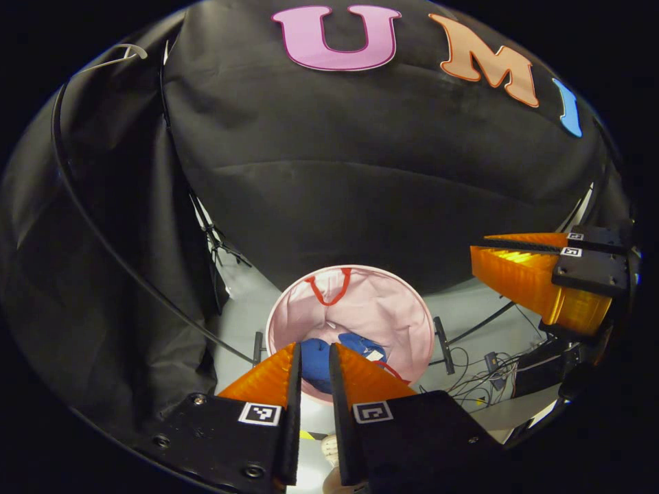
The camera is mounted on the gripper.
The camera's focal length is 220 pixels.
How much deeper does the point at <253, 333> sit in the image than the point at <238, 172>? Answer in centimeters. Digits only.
25
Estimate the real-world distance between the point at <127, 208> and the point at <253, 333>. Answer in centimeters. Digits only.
67
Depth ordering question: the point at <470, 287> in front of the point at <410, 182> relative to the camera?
No
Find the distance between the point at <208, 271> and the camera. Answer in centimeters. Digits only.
71
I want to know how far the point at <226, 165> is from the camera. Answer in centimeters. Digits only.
50
